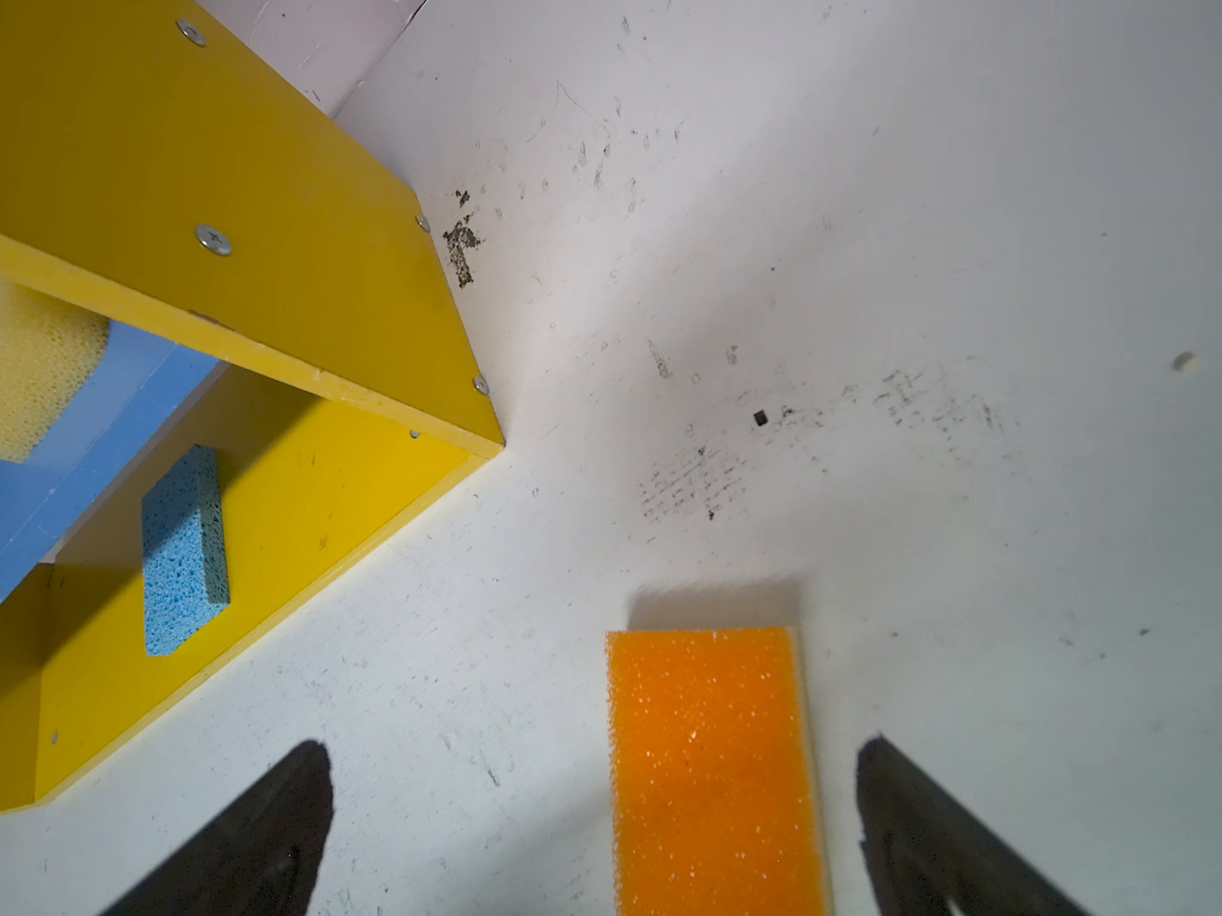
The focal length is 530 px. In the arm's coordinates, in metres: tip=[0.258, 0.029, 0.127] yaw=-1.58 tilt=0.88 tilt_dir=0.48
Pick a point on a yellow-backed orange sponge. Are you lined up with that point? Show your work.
Yellow-backed orange sponge: at (711, 776)
Going straight down, the gripper lands at: (739, 707)
Error right in the picture ≈ -0.011 m
Error up in the picture ≈ -0.021 m
Picture right, in the arm's axes = (cos(yaw), sin(yaw)) = (cos(-1.58), sin(-1.58)) = (-0.009, -1.000)
Picture up, in the arm's axes = (-sin(yaw), cos(yaw)) = (1.000, -0.009)
Move = error right × picture right + error up × picture up = -0.011 × (-0.009, -1.000) + (-0.021) × (1.000, -0.009) = (-0.021, 0.011) m
Target = tip + move = (0.258, 0.029) + (-0.021, 0.011) = (0.237, 0.040) m
Distance to move = √((-0.021)² + 0.011²) = 0.024 m
Lined up (within 0.02 m)? 0.024 ≥ 0.02, so no
